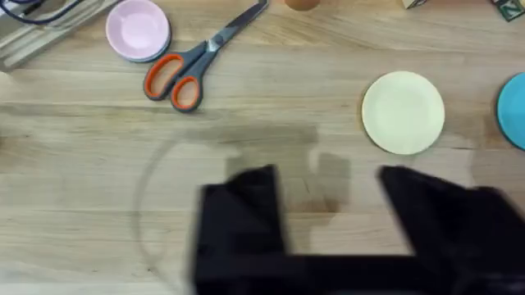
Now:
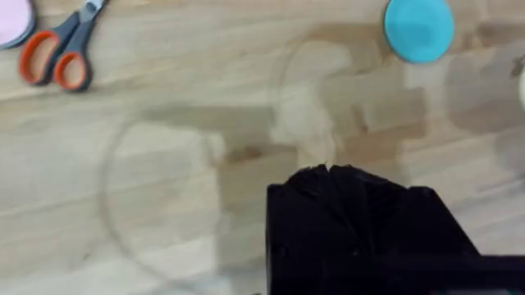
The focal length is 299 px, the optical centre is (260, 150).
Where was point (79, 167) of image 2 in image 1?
[169, 180]
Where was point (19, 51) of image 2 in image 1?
[149, 67]
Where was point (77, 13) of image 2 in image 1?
[206, 42]
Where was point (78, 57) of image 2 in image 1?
[195, 82]
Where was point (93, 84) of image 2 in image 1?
[201, 108]
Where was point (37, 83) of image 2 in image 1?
[155, 98]
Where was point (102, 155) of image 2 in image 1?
[192, 174]
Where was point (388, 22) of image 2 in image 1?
[502, 103]
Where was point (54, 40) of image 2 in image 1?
[179, 63]
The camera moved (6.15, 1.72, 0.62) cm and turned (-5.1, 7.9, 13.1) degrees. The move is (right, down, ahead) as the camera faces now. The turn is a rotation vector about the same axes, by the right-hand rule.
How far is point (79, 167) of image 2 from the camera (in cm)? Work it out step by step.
Match in image 1: (169, 180)
Lens distortion: small
Without the rotation = (169, 180) rotated by (5.1, -7.9, -13.1) degrees = (130, 180)
Parallax in x = 130 - 79 = 51 px
Pixels from centre = 130 - 260 = -130 px
Depth = (focal length · move right - pixels from centre · move ahead) / parallax = (299 · 6.15 - (-130) · 0.62) / 51 = (1838.85 - (-80.6)) / 51 = 1919.45 / 51 = 37.6 cm
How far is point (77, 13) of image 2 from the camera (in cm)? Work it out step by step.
Match in image 1: (206, 42)
Lens distortion: small
Without the rotation = (206, 42) rotated by (5.1, -7.9, -13.1) degrees = (131, 27)
Parallax in x = 131 - 77 = 54 px
Pixels from centre = 131 - 260 = -129 px
Depth = (focal length · move right - pixels from centre · move ahead) / parallax = (299 · 6.15 - (-129) · 0.62) / 54 = (1838.85 - (-79.98)) / 54 = 1918.83 / 54 = 35.5 cm
